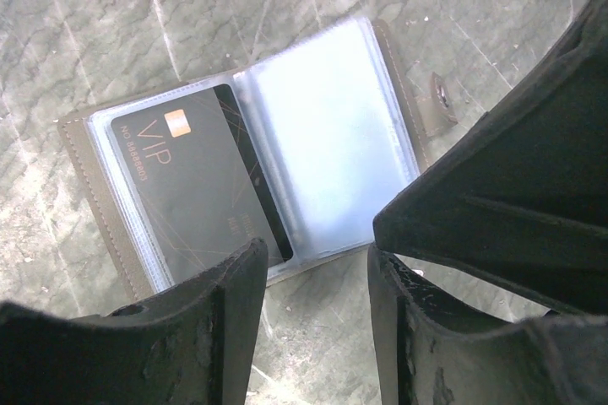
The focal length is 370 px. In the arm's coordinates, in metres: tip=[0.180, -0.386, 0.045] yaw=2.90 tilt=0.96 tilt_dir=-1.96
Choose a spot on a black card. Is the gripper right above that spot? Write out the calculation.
Black card: pixel (181, 138)
Where the gripper would land: (307, 244)
Gap right in the picture: about -0.058 m
Gap up in the picture: about 0.047 m
Picture right, in the arm's axes = (cos(yaw), sin(yaw)) = (cos(2.90), sin(2.90)) = (-0.971, 0.239)
Picture up, in the arm's axes = (-sin(yaw), cos(yaw)) = (-0.239, -0.971)
Move = gap right * picture right + gap up * picture up = -0.058 * (-0.971, 0.239) + 0.047 * (-0.239, -0.971) = (0.045, -0.059) m
New position = tip + move = (0.180, -0.386) + (0.045, -0.059) = (0.225, -0.445) m
Distance to move = sqrt(0.045^2 + (-0.059)^2) = 0.074 m
Lined up (within 0.02 m)? 0.074 >= 0.02, so no
